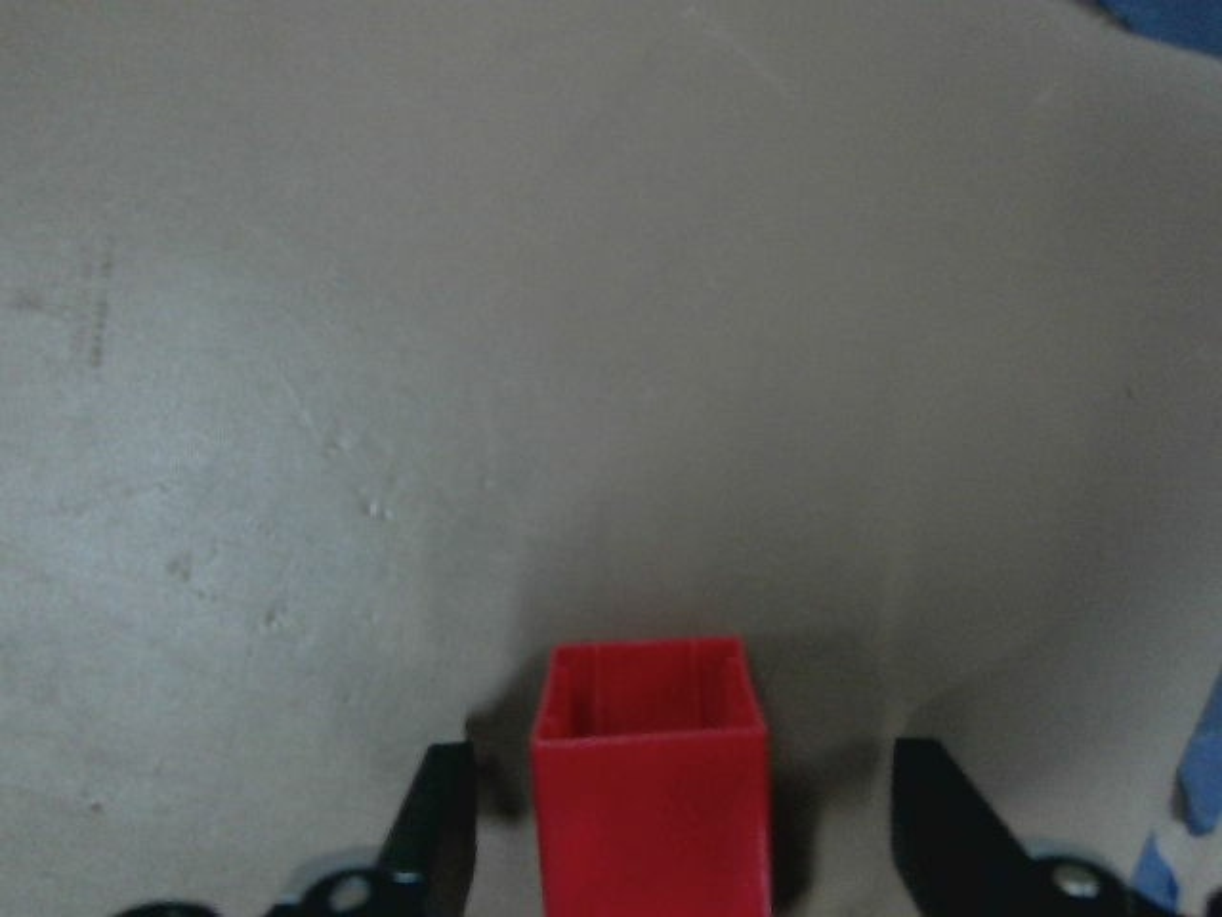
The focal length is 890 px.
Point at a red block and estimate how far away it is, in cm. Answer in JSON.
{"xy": [655, 788], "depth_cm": 11.8}
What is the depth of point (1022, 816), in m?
0.151
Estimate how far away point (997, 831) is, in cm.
11.5
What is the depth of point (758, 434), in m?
0.139
